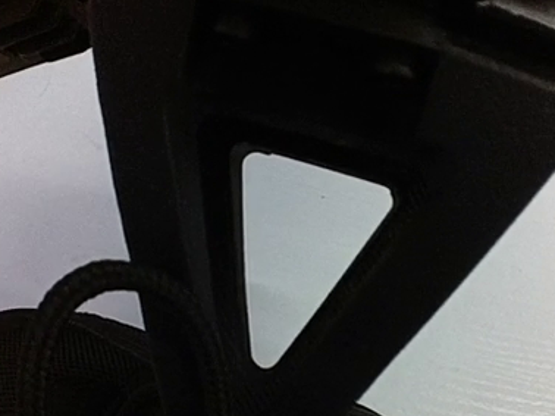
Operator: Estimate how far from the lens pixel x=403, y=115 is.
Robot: Roughly 2.4 inches
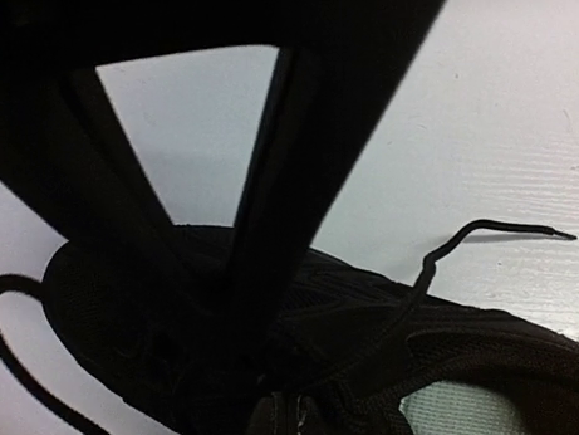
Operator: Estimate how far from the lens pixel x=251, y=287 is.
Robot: Roughly 2.8 inches
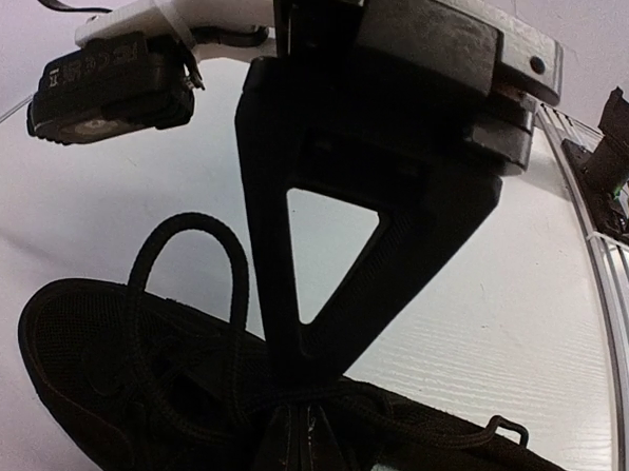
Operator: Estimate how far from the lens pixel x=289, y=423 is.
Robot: Roughly 3.2 inches
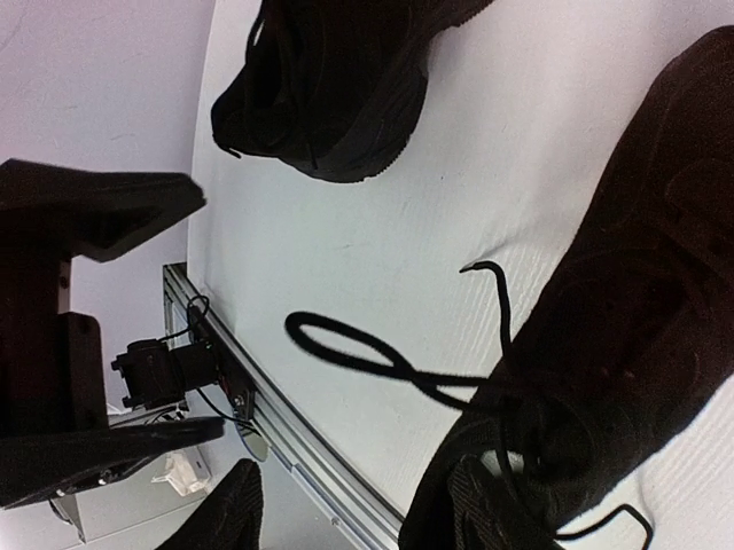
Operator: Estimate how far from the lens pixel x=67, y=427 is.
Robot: Roughly 4.6 inches
